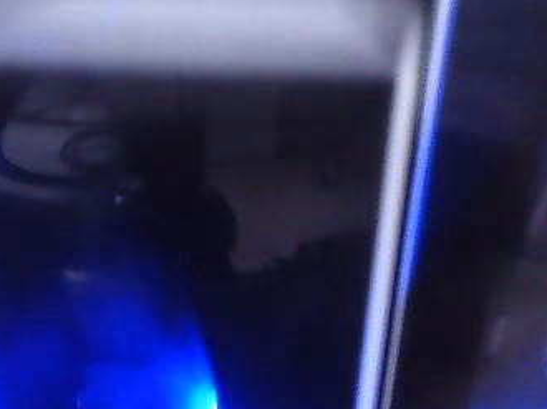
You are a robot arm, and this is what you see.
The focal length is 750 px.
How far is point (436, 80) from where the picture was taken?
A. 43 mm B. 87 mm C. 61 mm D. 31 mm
B. 87 mm
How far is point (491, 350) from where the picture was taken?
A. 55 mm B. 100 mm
B. 100 mm
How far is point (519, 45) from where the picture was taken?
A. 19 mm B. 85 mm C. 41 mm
B. 85 mm
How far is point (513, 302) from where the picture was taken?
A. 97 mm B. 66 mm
A. 97 mm
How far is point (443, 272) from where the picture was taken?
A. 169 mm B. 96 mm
B. 96 mm
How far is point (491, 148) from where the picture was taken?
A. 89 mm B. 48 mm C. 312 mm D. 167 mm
A. 89 mm
